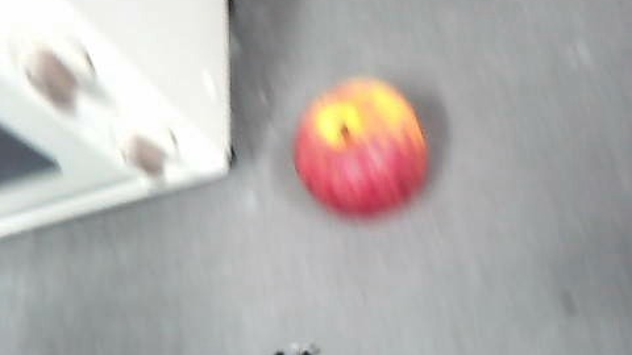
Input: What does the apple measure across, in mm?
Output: 73
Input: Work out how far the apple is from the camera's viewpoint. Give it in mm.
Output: 321
